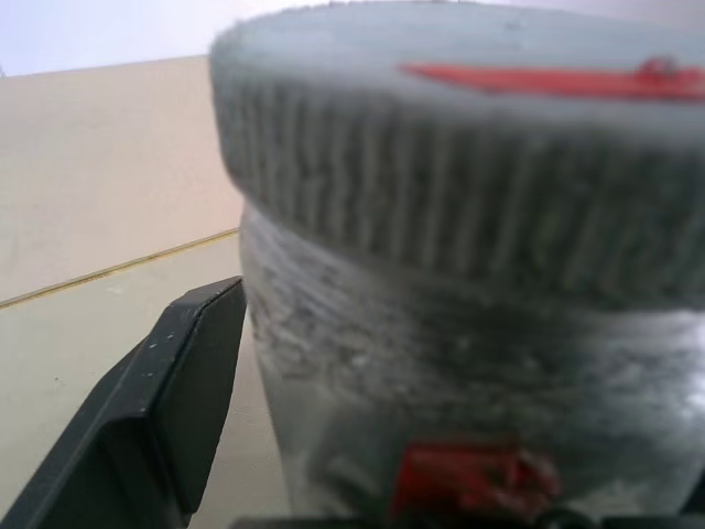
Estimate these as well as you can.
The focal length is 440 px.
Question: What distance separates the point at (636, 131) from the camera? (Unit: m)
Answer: 0.08

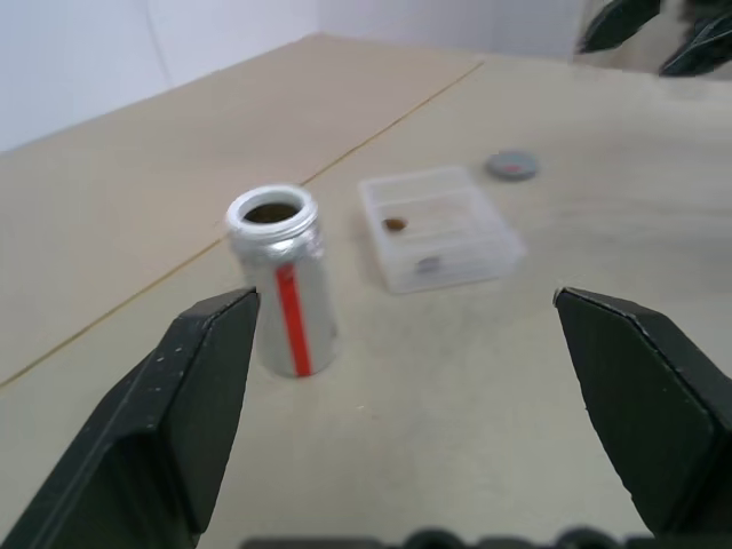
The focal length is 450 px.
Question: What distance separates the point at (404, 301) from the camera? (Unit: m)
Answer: 0.32

